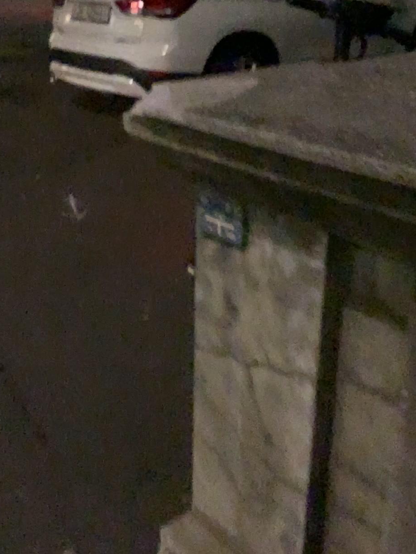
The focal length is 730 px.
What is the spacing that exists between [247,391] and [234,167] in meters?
0.43

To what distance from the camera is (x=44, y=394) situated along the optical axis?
2300mm

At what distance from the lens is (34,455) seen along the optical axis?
6.67ft

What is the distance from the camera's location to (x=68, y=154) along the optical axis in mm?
4901

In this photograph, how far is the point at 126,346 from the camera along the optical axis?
2.58 meters

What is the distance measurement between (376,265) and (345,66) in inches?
17.0

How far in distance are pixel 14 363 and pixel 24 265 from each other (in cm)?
85

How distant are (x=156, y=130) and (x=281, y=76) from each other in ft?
0.74

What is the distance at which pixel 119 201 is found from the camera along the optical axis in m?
4.05

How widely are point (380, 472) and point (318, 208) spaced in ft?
1.47

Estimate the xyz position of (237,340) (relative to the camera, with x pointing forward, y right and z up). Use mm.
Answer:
(1281, 52, -109)

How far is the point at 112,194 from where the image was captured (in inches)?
164

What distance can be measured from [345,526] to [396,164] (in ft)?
2.32

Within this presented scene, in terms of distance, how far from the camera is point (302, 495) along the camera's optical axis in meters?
1.27

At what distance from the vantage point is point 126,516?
1.82m

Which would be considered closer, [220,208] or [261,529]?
[220,208]

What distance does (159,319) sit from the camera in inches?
109

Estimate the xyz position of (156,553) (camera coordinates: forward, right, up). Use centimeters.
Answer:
(165, -11, -60)

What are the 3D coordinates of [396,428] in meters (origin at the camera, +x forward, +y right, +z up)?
(1.11, 0.28, -0.22)
